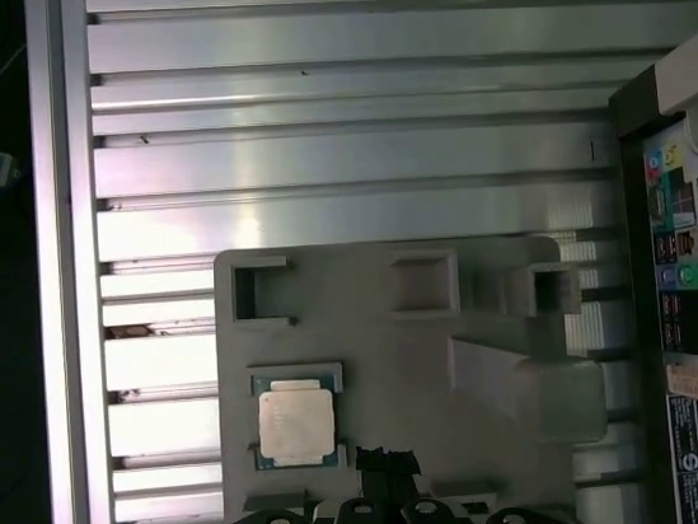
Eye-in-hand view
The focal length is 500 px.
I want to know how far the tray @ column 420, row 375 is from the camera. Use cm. 30.8 centimeters
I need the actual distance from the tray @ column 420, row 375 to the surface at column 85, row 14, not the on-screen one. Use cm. 31.0 centimeters
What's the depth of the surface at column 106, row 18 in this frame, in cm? 32.6 centimeters
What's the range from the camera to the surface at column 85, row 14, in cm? 32.2 centimeters
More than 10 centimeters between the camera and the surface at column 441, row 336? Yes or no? yes
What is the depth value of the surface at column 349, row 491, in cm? 29.9 centimeters
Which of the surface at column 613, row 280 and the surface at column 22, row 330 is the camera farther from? the surface at column 22, row 330
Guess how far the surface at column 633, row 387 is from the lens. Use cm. 31.8 centimeters
